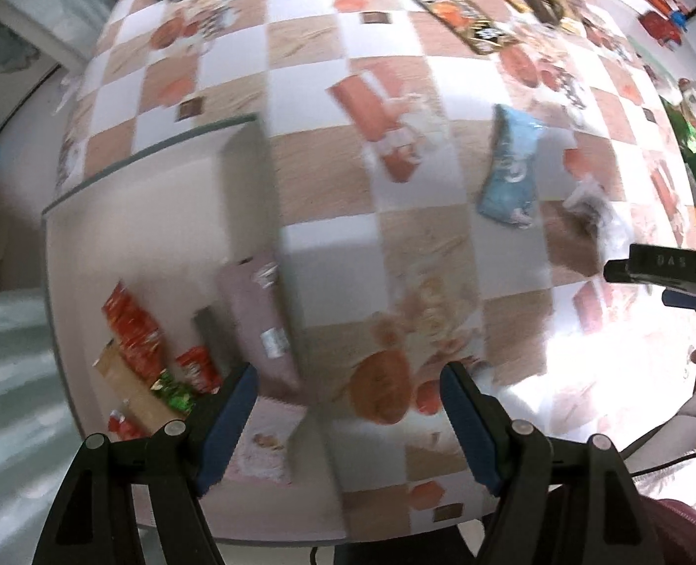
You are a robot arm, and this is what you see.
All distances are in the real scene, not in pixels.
> Measure the straight-line distance from the spot at pixel column 154, row 387 to the spot at pixel column 130, row 300.
2.5 in
> Please report the distance between the lens and the spot at pixel column 186, row 214.
7.3 in
> What's the distance to the white box at column 157, row 188 from the camera position?
7.2 in
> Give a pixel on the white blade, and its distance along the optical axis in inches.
not in the image
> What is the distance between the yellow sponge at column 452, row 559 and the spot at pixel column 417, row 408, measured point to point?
can't see any yellow sponge
